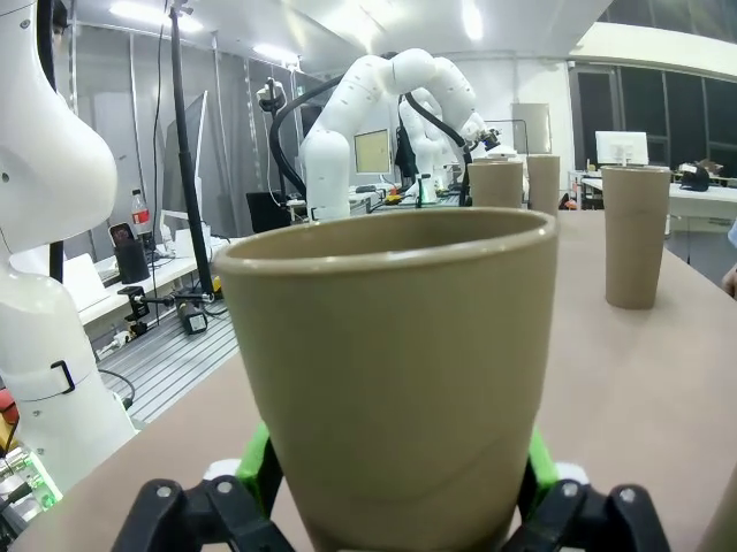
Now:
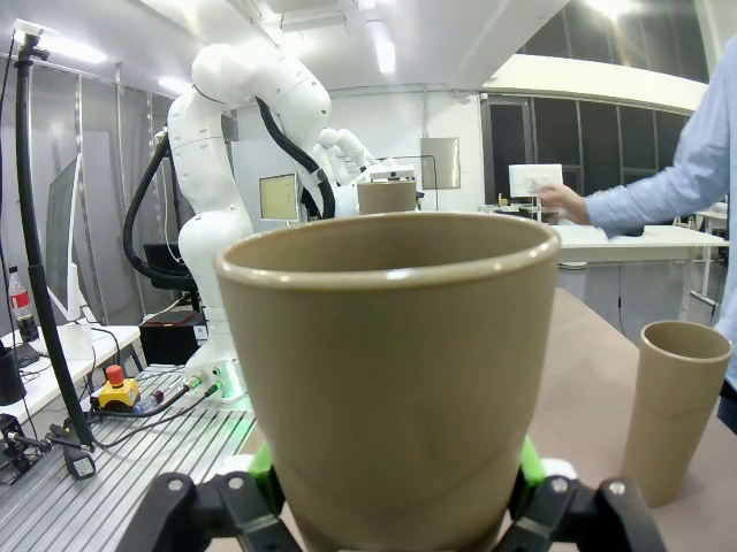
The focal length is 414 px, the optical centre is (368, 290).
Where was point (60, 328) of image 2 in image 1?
[182, 230]
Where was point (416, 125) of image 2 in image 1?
[507, 91]
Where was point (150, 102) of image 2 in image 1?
[246, 67]
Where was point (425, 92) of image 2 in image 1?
[514, 59]
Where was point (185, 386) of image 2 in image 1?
hidden
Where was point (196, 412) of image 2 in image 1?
hidden
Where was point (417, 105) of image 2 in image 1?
[507, 71]
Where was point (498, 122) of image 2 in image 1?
[585, 90]
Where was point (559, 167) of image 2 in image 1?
[643, 135]
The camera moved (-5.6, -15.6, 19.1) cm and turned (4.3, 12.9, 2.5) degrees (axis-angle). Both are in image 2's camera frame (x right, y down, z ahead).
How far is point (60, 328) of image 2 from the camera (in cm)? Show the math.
In image 1: (182, 230)
Lens distortion: too large to triangulate
Estimated depth ≈ 79.5 cm
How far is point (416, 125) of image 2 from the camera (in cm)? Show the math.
In image 1: (507, 91)
Lens distortion: too large to triangulate
Estimated depth ≈ 518.6 cm
